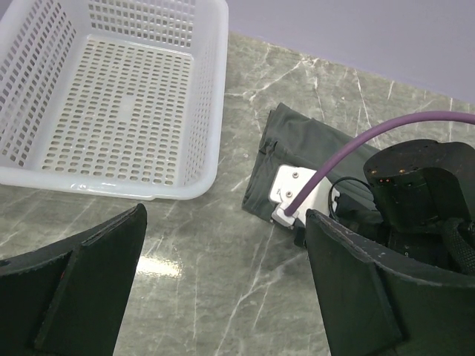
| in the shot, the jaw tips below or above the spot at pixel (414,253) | Above. |
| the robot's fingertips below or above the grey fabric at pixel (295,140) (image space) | Below. |
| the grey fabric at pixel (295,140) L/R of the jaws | Right. |
